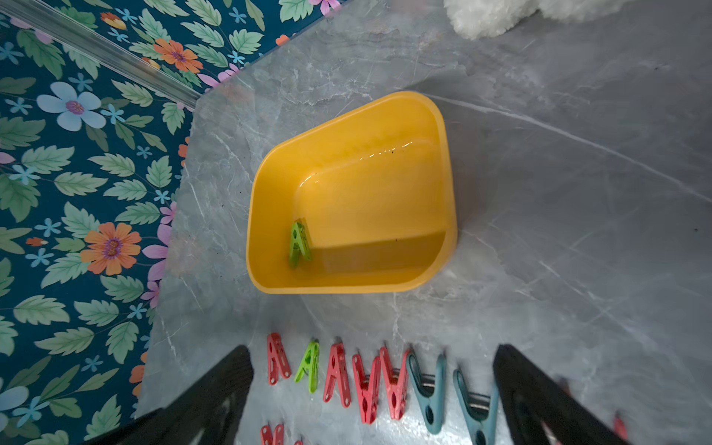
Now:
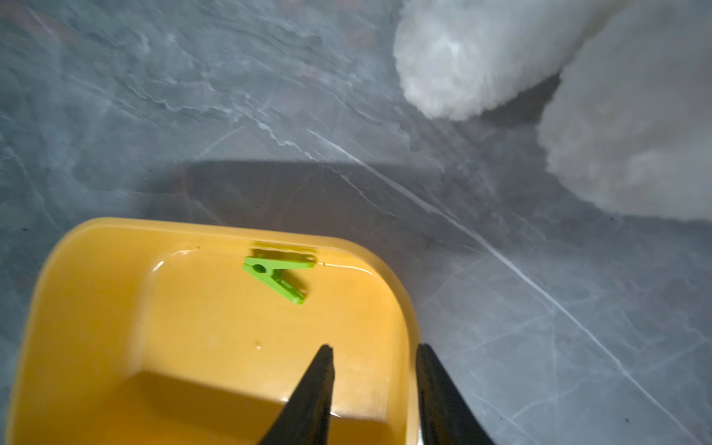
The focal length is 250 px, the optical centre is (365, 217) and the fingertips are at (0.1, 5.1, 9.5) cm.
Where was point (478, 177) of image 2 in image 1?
[523, 76]
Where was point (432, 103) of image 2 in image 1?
[472, 24]
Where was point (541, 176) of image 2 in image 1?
[581, 57]
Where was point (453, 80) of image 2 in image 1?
[482, 0]
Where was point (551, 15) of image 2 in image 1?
out of view
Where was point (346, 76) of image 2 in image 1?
[417, 45]
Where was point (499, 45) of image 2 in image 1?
out of view
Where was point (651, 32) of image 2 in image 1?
out of view
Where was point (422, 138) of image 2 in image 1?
[476, 65]
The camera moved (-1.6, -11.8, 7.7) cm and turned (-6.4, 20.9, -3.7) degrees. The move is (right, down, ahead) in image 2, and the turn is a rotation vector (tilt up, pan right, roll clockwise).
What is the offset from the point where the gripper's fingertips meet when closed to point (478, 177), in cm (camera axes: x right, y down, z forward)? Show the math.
Match in image 1: (523, 76)
Lens distortion: small, but non-square pixels can throw off triangulation
Estimated depth: about 18.4 cm
Right of the camera: about 8.3 cm
Down from the camera: about -2.7 cm
Offset = (right, down, depth) - fingertips = (8.3, -2.7, 18.4) - (0.1, 5.1, 9.5) = (8.2, -7.8, 8.9) cm
Is that point where the fingertips would close? no
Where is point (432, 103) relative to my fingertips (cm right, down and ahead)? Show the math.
Match in image 1: (472, 24)
Lens distortion: small, but non-square pixels can throw off triangulation
Estimated depth: about 14.6 cm
Right of the camera: about 3.9 cm
Down from the camera: about -6.2 cm
Offset = (right, down, depth) - fingertips = (3.9, -6.2, 14.6) - (0.1, 5.1, 9.5) = (3.8, -11.3, 5.1) cm
Is that point where the fingertips would close? no
